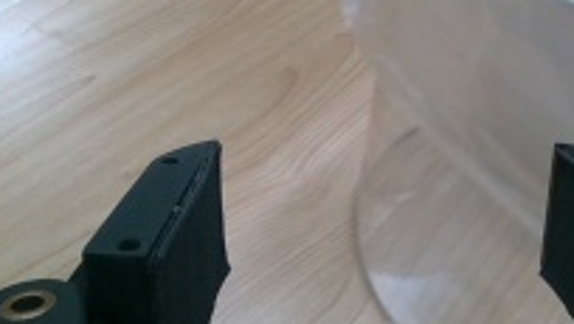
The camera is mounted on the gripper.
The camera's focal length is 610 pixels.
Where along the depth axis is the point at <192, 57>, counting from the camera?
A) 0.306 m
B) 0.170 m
A
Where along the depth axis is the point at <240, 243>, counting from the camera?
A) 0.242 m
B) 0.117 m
A
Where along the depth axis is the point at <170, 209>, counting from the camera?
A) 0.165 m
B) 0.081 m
B
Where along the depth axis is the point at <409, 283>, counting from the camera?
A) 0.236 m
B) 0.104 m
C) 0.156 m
A
